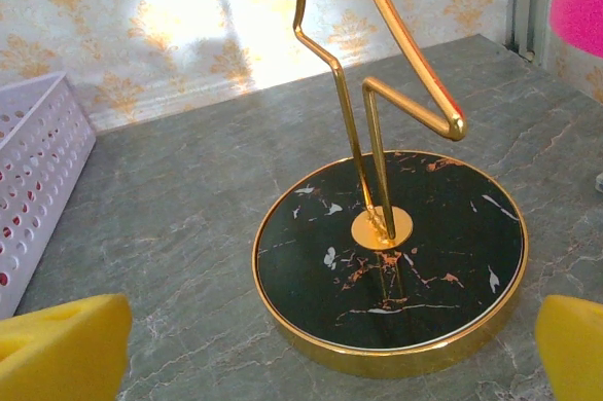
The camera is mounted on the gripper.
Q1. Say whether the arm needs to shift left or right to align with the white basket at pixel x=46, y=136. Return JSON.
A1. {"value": "left"}

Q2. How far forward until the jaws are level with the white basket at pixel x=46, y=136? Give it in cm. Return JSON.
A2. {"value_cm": 25.5}

